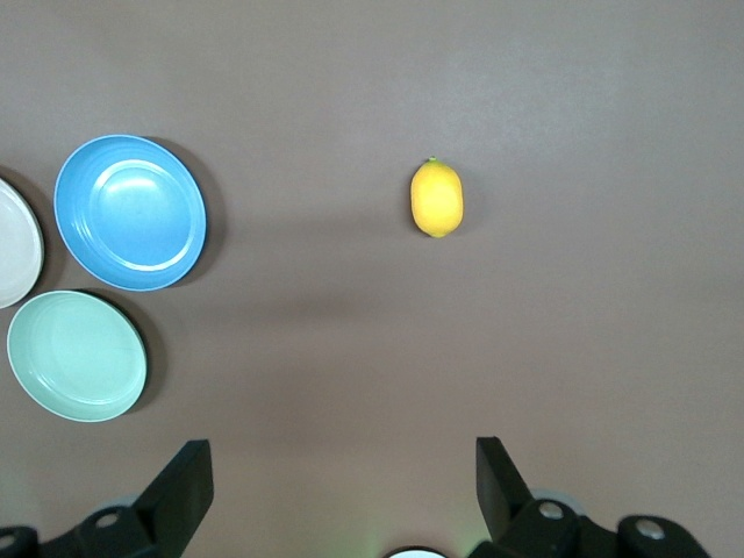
### gripper aperture needed for the lemon?
55 mm

### Say how far the blue plate at (130, 214) is from the lemon at (435, 185).
393 mm

### Can u tell how long the lemon is
86 mm

### Is the width of the blue plate at (130, 214) above 90 mm? (yes/no)
yes

